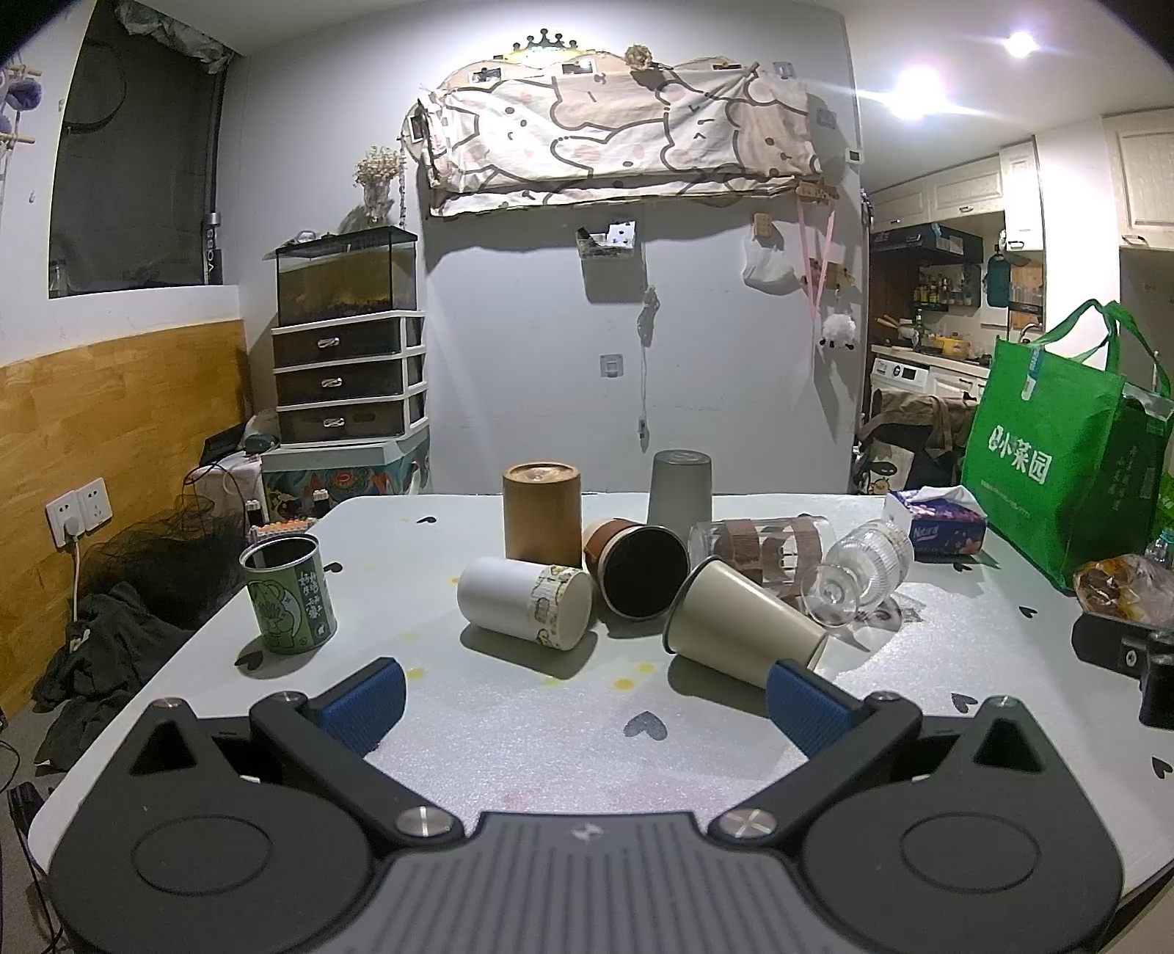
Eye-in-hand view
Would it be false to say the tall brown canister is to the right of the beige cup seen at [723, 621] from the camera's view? yes
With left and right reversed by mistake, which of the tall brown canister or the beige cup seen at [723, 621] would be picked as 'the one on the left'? the beige cup
